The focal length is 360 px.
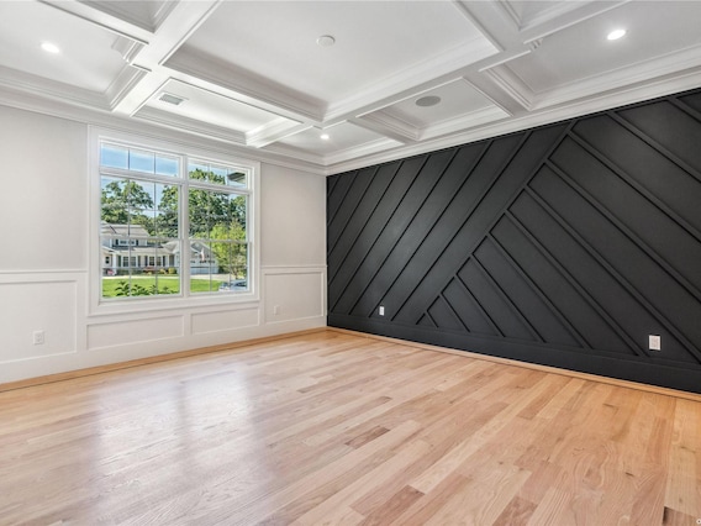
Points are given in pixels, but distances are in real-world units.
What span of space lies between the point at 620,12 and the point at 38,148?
482cm

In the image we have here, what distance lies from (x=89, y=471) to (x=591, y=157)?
4.49m

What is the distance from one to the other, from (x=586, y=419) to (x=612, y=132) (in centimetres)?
254

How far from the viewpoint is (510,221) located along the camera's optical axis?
396 cm

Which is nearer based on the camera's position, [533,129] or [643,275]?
[643,275]

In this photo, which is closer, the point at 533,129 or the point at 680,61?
the point at 680,61

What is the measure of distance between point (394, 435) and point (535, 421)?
999 millimetres

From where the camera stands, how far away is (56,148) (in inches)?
135

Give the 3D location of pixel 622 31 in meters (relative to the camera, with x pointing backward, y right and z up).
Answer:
(-2.57, 1.92, 1.63)

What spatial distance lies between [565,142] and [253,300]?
4.11m

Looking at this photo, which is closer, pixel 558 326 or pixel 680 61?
pixel 680 61

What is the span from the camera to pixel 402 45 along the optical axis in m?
2.71

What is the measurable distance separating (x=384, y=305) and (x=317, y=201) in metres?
2.02

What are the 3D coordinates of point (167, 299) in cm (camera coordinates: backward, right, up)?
(-423, -217, -43)

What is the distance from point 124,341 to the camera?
12.5 feet

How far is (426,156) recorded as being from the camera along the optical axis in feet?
15.5

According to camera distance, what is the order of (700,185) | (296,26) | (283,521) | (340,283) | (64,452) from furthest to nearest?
(340,283)
(700,185)
(296,26)
(64,452)
(283,521)

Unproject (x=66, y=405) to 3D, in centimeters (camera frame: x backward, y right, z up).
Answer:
(-269, -215, -107)

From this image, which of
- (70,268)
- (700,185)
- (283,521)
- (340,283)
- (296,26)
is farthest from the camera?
(340,283)

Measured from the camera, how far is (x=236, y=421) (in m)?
2.43

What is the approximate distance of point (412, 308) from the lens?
4.80 meters

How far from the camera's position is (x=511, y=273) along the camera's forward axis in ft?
12.9

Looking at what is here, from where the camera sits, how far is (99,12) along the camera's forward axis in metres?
2.16
